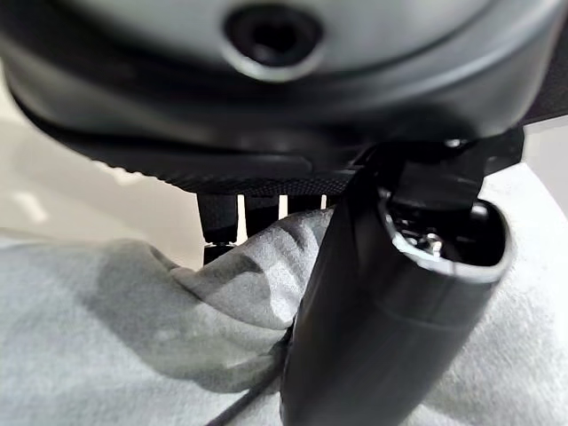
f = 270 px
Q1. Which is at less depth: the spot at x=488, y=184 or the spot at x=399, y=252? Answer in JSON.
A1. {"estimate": "spot at x=399, y=252"}

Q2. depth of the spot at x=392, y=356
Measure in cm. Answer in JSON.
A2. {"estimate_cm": 7.2}

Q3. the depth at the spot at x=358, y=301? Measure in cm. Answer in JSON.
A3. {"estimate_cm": 7.7}

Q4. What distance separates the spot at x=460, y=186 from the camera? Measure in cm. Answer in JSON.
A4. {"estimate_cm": 7.0}

